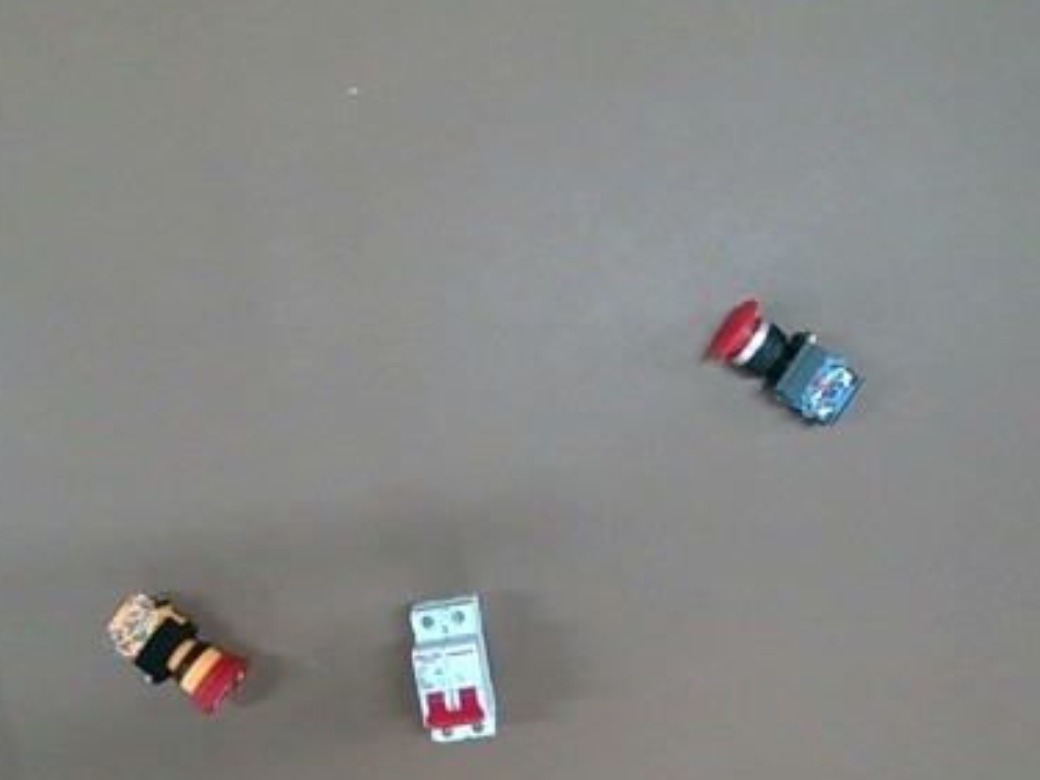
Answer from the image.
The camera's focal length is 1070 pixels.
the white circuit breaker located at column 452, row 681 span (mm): 77
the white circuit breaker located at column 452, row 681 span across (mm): 39
